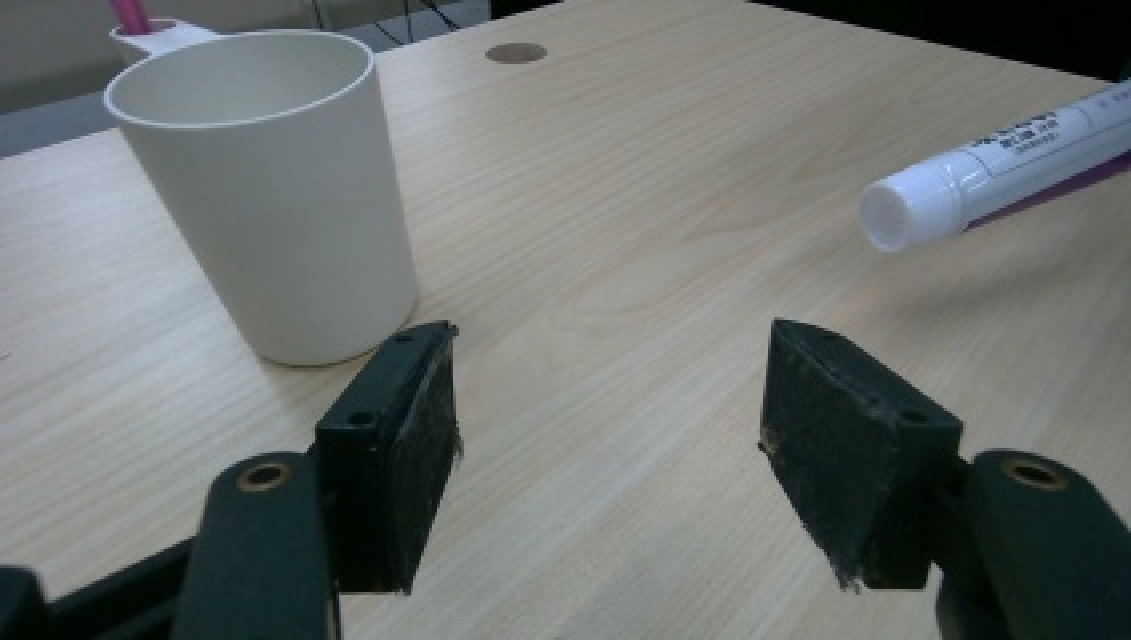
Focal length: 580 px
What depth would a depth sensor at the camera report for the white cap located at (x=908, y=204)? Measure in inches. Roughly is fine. The distance from the camera to the white cap located at (x=908, y=204) is 8 in.
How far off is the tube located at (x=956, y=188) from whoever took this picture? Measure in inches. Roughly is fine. The range from the camera to the tube located at (x=956, y=188) is 8 in.
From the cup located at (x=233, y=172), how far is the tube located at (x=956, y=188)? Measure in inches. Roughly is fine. As the crow flies, the cup located at (x=233, y=172) to the tube located at (x=956, y=188) is 9 in.
